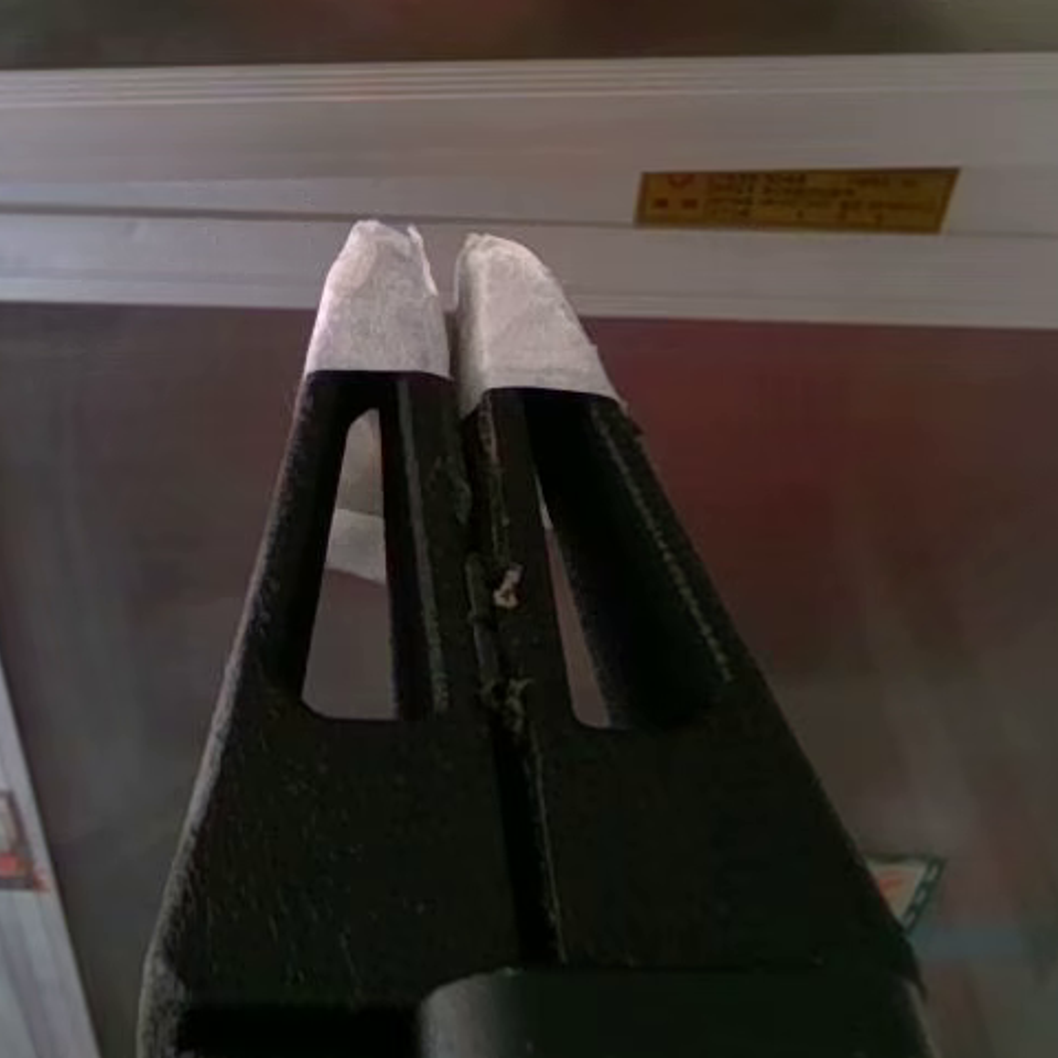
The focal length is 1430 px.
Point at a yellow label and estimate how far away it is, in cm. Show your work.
Pixel: (794, 195)
Opposite edges: (638, 201), (948, 201)
Apparent size = 948 - 638 = 310 px
True size ≈ 8.5 cm
Distance = focal length × true size / apparent size = 1430 × 8.5 / 310 = 39.2 cm
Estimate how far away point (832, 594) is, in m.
0.502
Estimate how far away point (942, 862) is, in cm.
61.4
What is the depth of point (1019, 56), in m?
0.366
